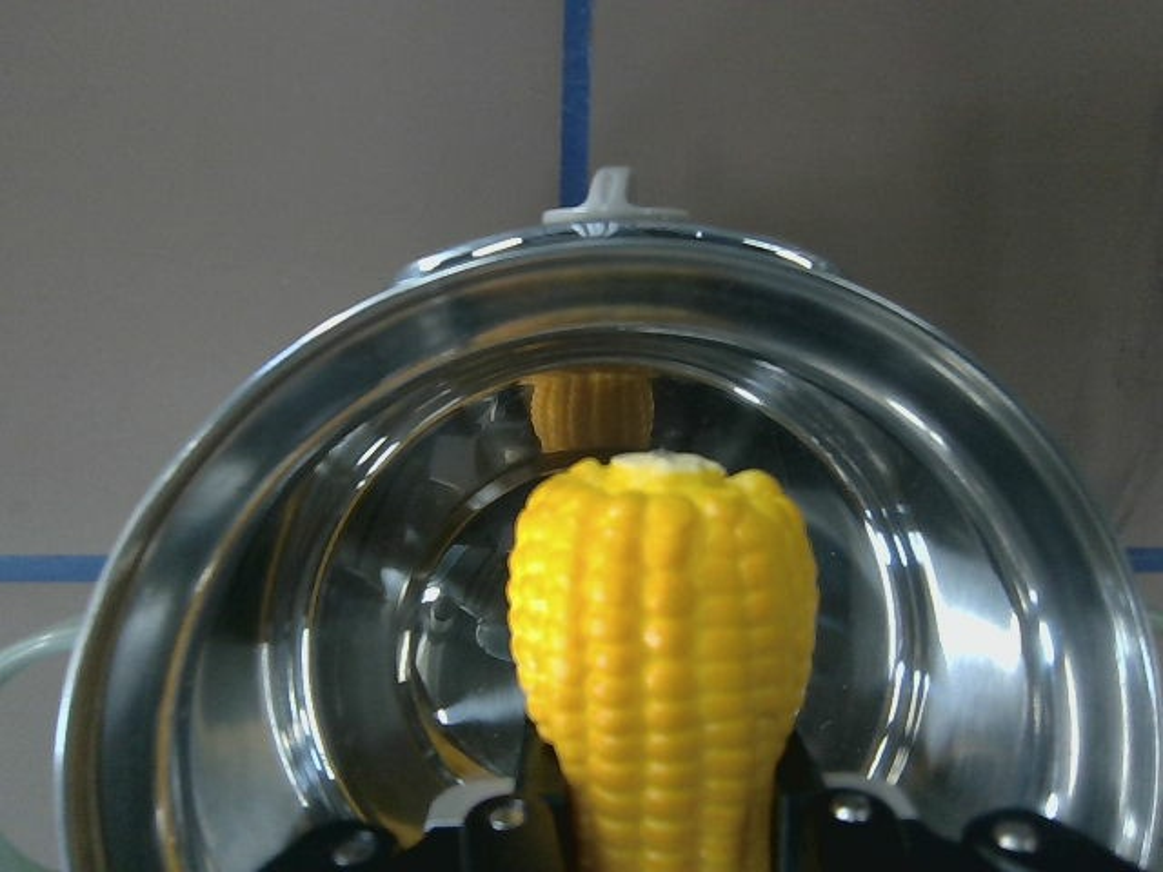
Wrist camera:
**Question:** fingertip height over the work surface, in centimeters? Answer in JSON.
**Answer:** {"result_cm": 16.1}

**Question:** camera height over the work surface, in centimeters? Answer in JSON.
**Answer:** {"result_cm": 31.5}

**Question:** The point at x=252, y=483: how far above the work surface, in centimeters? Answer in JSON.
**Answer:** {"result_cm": 12.9}

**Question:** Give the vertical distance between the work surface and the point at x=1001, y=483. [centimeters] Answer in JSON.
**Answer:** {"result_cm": 12.4}

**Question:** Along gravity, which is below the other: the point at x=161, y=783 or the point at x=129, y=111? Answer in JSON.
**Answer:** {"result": "point at x=129, y=111"}

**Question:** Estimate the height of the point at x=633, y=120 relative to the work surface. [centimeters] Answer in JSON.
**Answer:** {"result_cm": 0.0}

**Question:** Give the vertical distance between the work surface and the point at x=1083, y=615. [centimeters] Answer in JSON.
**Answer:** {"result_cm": 12.8}

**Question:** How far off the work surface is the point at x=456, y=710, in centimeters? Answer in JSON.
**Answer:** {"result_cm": 4.1}

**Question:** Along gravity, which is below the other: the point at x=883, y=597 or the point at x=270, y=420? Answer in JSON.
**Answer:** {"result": "point at x=883, y=597"}

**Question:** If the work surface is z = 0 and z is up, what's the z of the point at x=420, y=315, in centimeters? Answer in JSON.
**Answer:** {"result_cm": 13.0}

